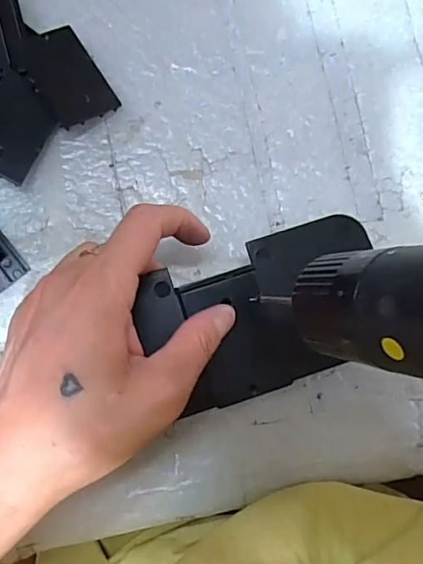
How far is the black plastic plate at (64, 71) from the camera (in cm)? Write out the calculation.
Opposite edges: (26, 26), (88, 119)
True span: about 6.1 cm
Span in the image = sqrt((88 - 26)^2 + (119 - 26)^2) = 112 px
Focal length: about 510 px
Depth = focal length * true span / span in the image = 510 * 6.1 / 112 = 27.8 cm
